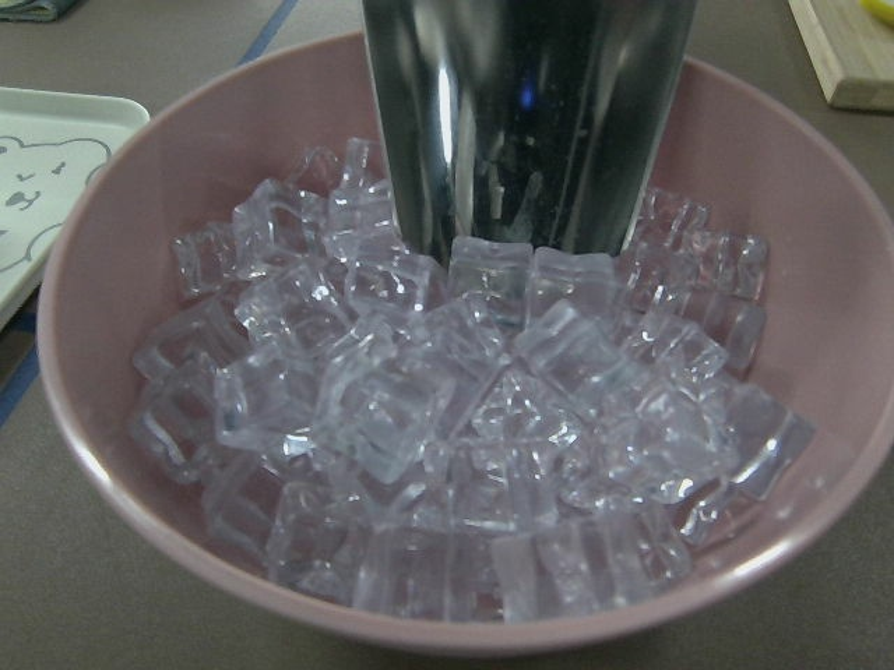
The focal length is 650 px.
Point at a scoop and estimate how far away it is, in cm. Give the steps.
Pixel: (523, 108)
Edge pixels: (382, 131), (661, 131)
Span in the image = 661 - 382 = 279 px
True span ≈ 7.5 cm
Distance from the camera = focal length * true span / span in the image = 650 * 7.5 / 279 = 17.5 cm
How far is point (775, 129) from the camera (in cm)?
18.6
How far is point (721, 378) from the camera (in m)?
0.171
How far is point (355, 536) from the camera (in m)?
0.143
